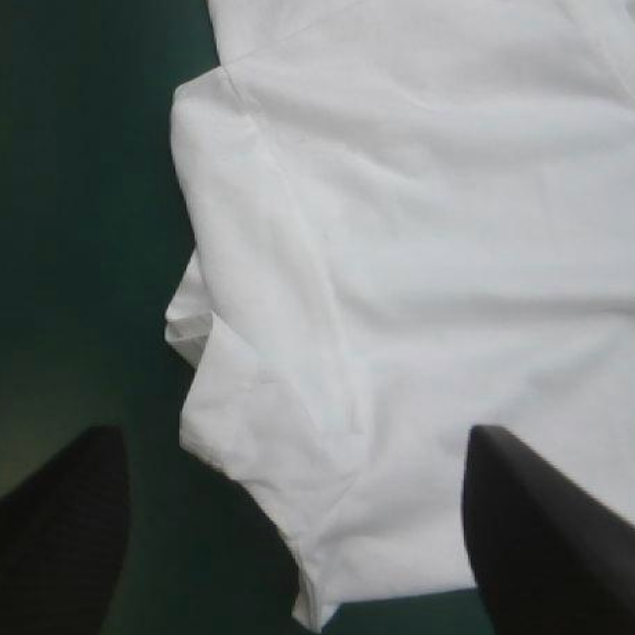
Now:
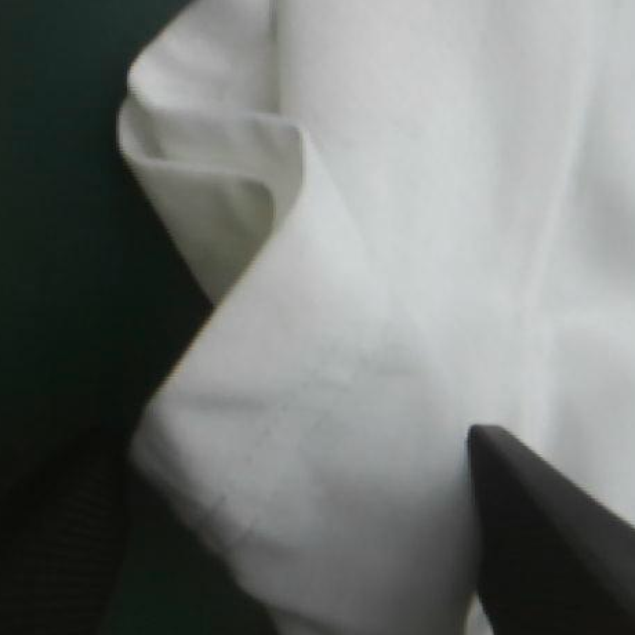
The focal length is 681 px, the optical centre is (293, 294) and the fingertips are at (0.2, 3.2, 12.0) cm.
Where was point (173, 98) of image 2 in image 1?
[179, 316]
